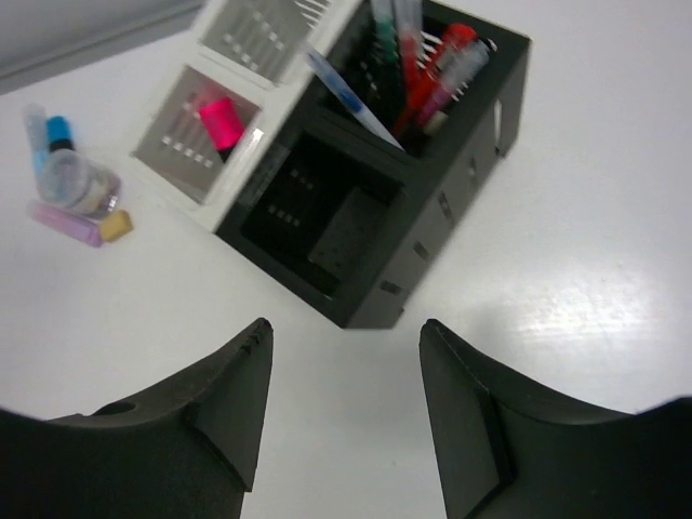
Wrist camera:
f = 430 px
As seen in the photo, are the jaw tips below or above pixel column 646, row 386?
In the photo, the jaw tips are above pixel column 646, row 386.
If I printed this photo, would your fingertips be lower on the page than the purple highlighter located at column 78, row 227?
Yes.
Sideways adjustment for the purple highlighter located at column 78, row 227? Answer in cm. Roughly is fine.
Estimate: 29 centimeters left.
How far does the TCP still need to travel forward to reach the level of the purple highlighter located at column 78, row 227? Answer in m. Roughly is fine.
0.26 meters along the approach axis.
